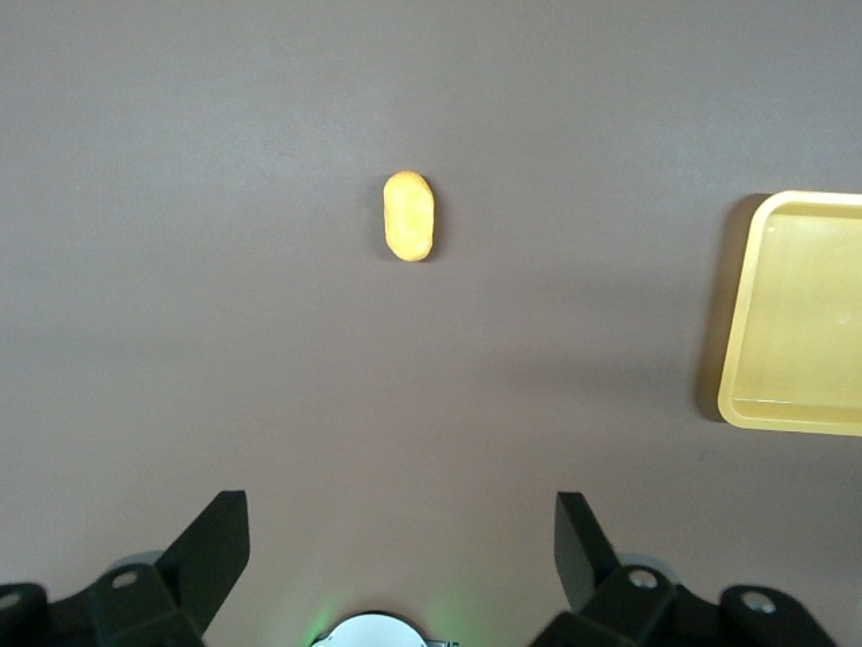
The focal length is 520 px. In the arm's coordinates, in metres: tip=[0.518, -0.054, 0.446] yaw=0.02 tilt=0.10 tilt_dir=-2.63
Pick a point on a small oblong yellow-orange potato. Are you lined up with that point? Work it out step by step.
Small oblong yellow-orange potato: pixel (408, 198)
Spot straight below the gripper: (461, 329)
Error right in the image ≈ -0.050 m
Error up in the image ≈ 0.144 m
Image right, in the arm's axes = (cos(yaw), sin(yaw)) = (cos(0.02), sin(0.02)) = (1.000, 0.020)
Image up, in the arm's axes = (-sin(yaw), cos(yaw)) = (-0.020, 1.000)
Move = error right * image right + error up * image up = -0.050 * (1.000, 0.020) + 0.144 * (-0.020, 1.000) = (-0.053, 0.143) m
Target = tip + move = (0.518, -0.054) + (-0.053, 0.143) = (0.465, 0.089) m
Distance to move = sqrt((-0.053)^2 + 0.143^2) = 0.153 m
Lined up (within 0.02 m)? 0.153 >= 0.02, so no
